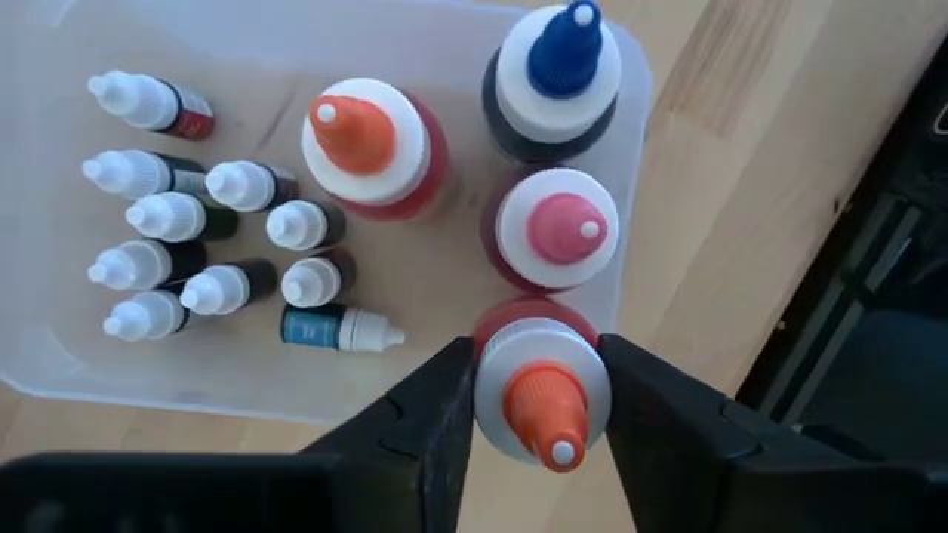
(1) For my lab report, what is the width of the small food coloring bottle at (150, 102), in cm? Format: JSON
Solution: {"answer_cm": 1.7}
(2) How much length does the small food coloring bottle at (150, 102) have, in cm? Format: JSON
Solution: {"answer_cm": 4.5}
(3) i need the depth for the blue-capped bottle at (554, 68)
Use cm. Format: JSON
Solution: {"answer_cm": 9.5}
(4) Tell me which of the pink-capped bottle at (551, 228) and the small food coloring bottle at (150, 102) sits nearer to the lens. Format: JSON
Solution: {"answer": "pink-capped bottle"}
